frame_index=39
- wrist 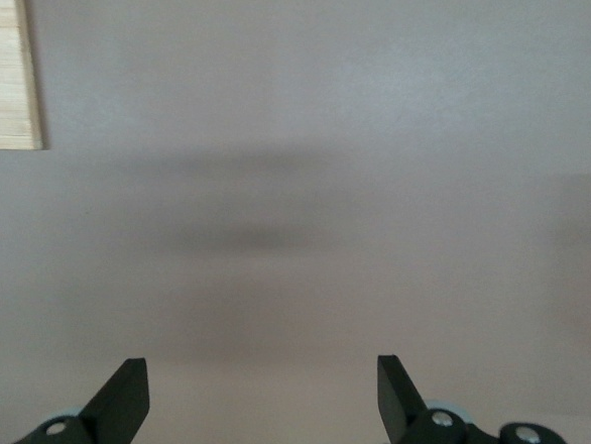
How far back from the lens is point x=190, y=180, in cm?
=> 52.5 centimetres
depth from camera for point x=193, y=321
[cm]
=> 57.6 centimetres
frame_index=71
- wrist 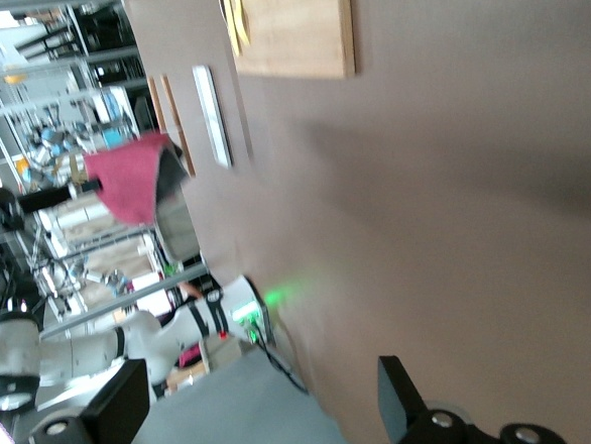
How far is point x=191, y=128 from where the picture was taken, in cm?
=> 119.0 centimetres
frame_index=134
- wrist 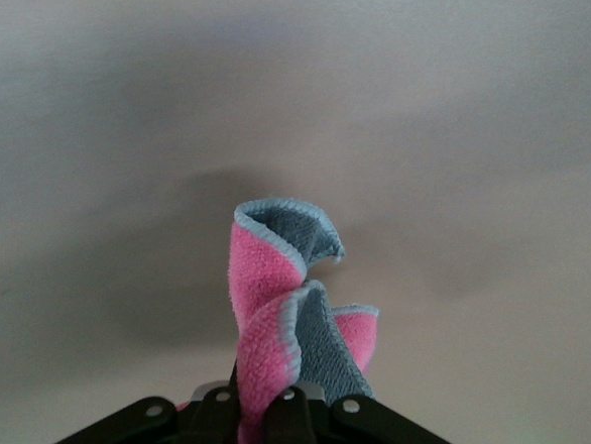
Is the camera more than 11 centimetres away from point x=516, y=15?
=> Yes
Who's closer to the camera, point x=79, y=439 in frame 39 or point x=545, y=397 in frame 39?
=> Point x=79, y=439 in frame 39
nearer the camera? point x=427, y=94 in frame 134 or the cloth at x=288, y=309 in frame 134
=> The cloth at x=288, y=309 in frame 134
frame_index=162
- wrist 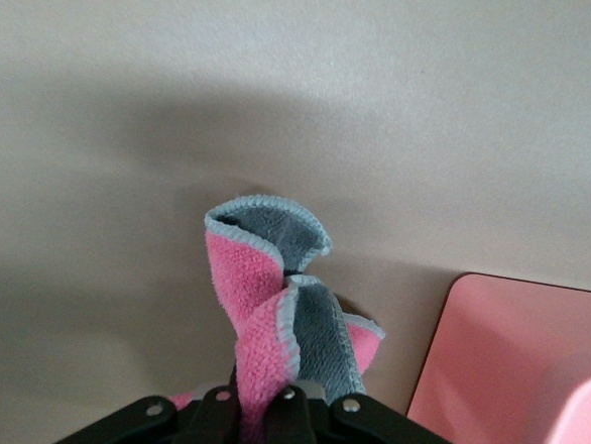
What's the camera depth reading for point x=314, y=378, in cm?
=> 14.9 centimetres
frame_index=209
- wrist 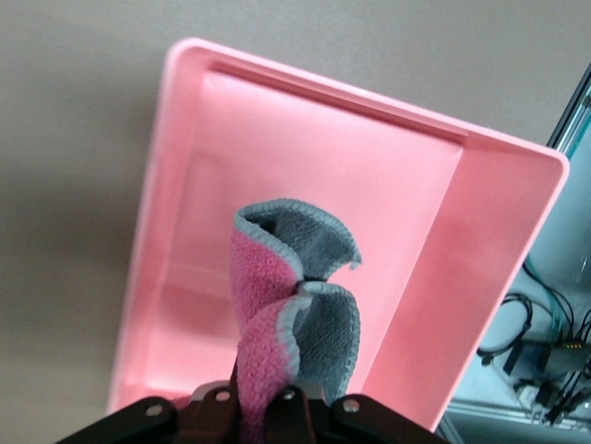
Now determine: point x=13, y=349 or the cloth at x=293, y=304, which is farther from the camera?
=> Point x=13, y=349
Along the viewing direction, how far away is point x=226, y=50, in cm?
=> 19.4 centimetres
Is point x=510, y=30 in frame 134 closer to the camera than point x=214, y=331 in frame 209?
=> Yes
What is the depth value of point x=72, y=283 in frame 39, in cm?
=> 58.4 centimetres
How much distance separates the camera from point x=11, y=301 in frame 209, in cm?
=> 32.5 centimetres
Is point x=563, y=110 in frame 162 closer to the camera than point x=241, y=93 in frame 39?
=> Yes
